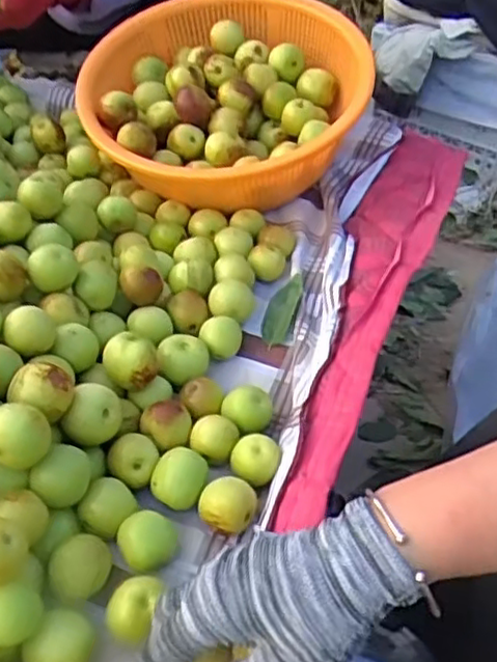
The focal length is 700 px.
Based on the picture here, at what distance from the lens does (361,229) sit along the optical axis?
59.2 centimetres

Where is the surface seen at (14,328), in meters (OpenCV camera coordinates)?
(-0.145, -0.002, 0.433)

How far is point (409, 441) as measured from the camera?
0.89 m

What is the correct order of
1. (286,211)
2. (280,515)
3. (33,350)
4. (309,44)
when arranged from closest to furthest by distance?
(280,515) < (33,350) < (286,211) < (309,44)

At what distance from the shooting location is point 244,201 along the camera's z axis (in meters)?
0.60

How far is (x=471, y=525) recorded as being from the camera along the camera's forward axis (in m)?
0.29

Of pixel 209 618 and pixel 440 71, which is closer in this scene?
pixel 209 618

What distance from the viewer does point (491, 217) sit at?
4.177 ft

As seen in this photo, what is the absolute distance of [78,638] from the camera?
13.90 inches

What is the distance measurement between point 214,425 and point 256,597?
0.523 feet

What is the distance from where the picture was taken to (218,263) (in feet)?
1.80

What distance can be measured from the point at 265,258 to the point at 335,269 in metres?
0.06

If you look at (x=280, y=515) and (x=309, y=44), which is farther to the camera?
(x=309, y=44)

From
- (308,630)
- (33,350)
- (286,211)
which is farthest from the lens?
(286,211)

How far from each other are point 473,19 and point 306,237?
0.94 m

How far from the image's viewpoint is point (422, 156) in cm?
66.4

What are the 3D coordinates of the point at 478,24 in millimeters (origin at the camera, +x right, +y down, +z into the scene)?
(433, -576, 1299)

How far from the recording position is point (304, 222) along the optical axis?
0.61 metres

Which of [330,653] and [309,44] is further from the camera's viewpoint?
[309,44]

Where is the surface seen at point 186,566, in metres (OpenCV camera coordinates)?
(-0.035, 0.134, 0.400)

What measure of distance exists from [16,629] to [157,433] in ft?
0.45

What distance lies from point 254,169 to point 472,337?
0.35 metres
